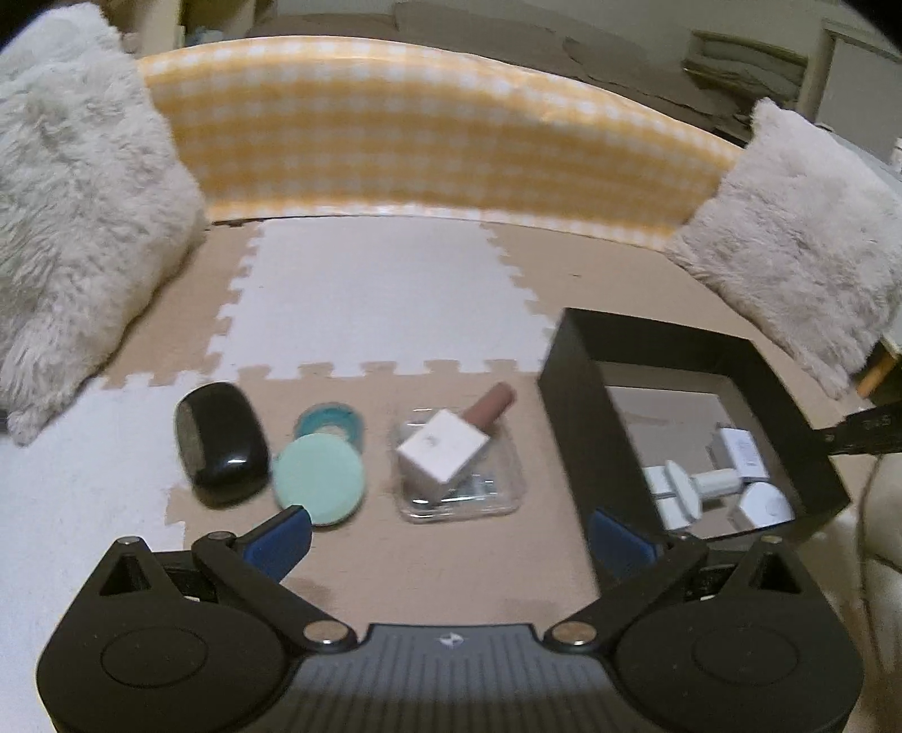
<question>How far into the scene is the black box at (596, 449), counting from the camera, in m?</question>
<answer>About 0.221 m</answer>
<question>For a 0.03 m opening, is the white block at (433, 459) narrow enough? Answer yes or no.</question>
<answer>No</answer>
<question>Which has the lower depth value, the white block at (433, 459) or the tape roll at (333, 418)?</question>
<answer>The white block</answer>
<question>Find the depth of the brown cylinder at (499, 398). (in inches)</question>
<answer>About 9.7 in</answer>
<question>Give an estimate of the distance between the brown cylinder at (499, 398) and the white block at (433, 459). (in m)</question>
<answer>About 0.064 m</answer>
